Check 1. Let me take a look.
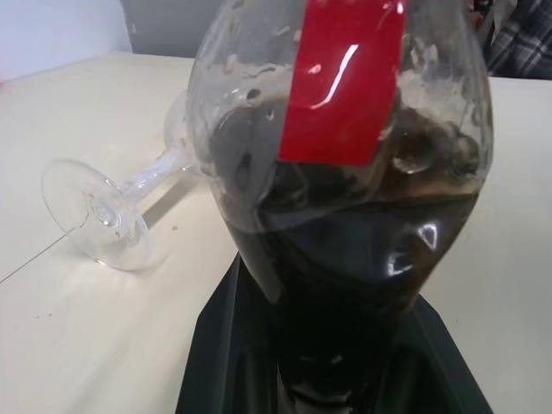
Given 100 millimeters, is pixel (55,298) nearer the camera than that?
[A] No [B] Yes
[A]
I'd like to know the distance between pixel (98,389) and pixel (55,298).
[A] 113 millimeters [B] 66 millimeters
[B]
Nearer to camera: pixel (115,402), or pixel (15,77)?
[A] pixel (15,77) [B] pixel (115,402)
[B]
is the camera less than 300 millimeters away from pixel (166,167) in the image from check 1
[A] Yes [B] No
[A]
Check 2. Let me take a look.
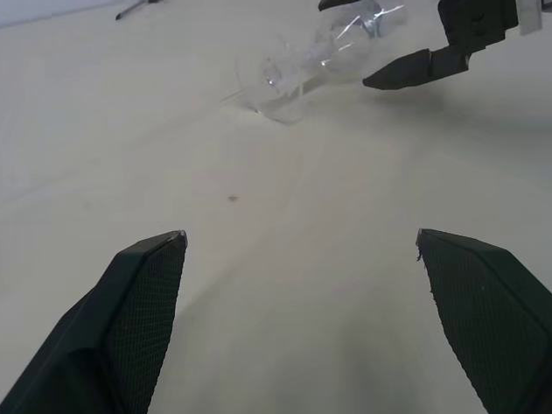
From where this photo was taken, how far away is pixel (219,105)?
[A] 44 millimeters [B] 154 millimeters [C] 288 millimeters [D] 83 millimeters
[C]
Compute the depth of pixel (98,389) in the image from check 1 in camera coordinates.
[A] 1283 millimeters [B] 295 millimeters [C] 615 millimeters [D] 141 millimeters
[D]
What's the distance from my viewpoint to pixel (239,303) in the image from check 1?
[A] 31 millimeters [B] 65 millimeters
[B]
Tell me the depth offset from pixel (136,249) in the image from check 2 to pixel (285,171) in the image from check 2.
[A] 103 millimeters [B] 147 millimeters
[B]
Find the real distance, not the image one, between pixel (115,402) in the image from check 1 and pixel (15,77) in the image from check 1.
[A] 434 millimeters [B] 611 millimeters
[B]
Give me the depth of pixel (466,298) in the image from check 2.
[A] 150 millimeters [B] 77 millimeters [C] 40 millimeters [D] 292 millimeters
[B]
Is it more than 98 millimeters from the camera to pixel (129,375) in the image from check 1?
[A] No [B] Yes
[B]
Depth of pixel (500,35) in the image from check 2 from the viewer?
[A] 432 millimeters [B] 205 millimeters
[B]
